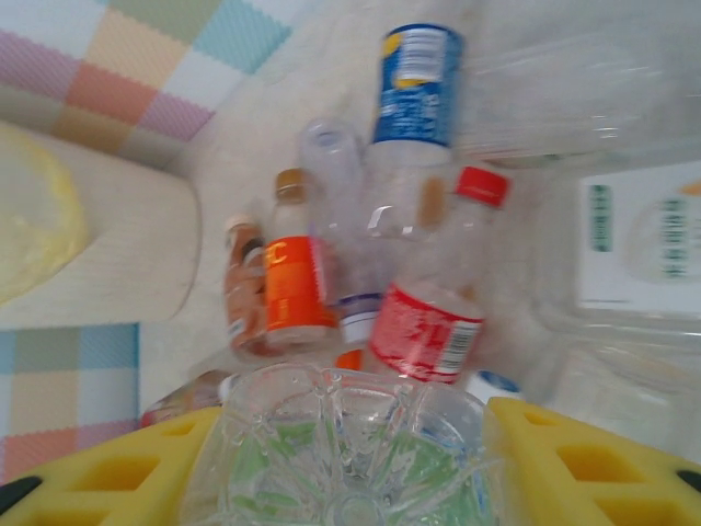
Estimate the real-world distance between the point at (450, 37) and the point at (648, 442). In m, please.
Approx. 0.258 meters.

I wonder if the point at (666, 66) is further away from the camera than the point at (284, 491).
Yep.

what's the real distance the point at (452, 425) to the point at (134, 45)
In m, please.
Approx. 0.542 meters.

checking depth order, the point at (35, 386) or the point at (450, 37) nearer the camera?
The point at (450, 37).

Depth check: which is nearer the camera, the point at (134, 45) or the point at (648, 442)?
The point at (648, 442).

